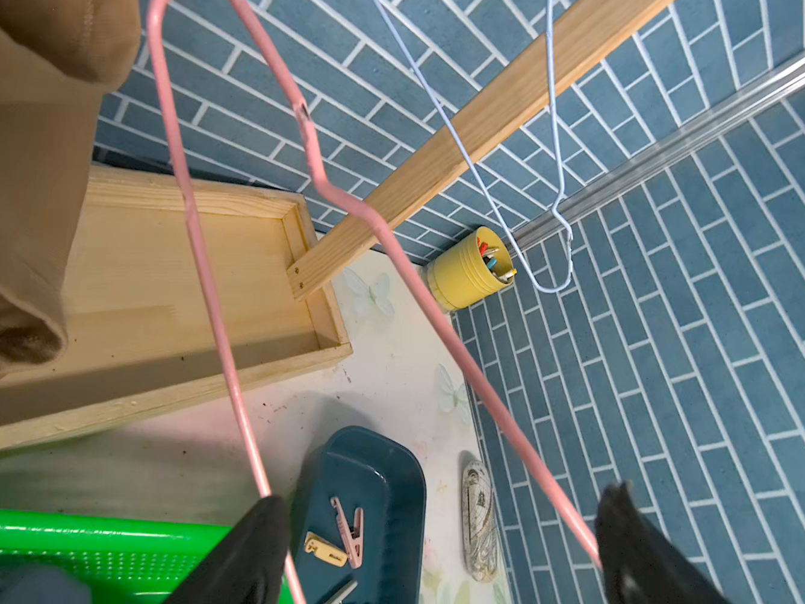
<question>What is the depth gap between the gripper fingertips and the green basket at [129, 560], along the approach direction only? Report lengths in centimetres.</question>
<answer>approx. 11.4 centimetres</answer>
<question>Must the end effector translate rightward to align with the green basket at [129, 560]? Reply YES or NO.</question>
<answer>NO</answer>
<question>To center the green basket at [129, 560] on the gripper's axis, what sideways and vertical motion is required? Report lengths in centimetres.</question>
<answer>left 23.0 centimetres, down 22.7 centimetres</answer>
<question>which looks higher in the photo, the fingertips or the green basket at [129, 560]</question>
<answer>the fingertips</answer>
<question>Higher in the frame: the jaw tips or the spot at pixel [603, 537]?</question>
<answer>the jaw tips</answer>
